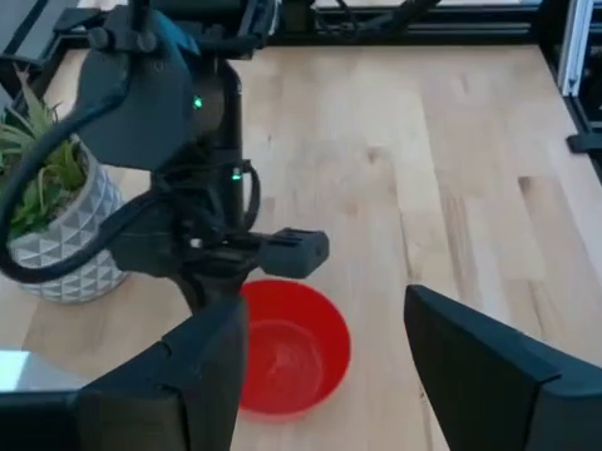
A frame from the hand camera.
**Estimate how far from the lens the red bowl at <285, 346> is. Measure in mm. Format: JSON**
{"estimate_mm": 369}

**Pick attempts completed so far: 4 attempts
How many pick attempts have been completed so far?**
4 attempts

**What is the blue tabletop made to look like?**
It isn't blue; it's light wood.

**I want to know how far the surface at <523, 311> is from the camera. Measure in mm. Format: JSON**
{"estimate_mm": 393}

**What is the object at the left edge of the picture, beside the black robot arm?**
It is a green plant in a patterned pot.

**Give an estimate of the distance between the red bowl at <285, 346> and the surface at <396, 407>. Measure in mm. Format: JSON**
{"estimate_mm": 109}

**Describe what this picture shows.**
A black robot arm stands over a red bowl on a light wooden table, with a potted plant to the left and dark gripper fingers in the foreground.

